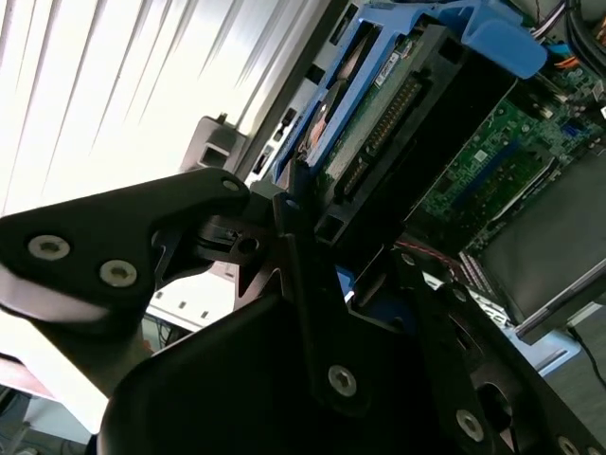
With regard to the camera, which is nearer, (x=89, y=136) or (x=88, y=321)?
(x=88, y=321)

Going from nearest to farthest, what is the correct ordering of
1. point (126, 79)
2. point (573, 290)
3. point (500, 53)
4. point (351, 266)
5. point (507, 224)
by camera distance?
point (500, 53), point (351, 266), point (573, 290), point (126, 79), point (507, 224)

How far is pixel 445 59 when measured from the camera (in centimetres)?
10.1

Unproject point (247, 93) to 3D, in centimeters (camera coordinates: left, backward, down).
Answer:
(6.3, -43.1, -15.2)

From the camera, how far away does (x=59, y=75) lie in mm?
421

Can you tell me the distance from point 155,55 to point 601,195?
0.51 meters

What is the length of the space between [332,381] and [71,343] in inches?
1.85

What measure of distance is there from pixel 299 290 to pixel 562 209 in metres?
0.47

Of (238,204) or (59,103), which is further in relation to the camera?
(59,103)

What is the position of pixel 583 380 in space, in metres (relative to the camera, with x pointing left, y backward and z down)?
(-1.671, -2.202, 0.921)

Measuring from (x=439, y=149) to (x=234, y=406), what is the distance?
0.292 feet

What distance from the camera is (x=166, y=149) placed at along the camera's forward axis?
468 mm

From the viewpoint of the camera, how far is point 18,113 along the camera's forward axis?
1.458 ft

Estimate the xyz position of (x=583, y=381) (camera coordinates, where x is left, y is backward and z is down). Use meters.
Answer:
(-1.675, -2.207, 0.929)

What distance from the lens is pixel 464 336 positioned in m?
0.11

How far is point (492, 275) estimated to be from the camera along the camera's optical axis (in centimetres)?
48.2

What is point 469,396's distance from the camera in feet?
0.25

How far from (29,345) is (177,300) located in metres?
0.57

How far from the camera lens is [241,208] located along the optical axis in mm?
111

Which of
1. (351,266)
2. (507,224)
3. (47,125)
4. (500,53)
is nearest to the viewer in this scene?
(500,53)

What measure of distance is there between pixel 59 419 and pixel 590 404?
3147 mm

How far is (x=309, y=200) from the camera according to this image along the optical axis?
137 mm

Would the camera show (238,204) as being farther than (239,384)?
Yes
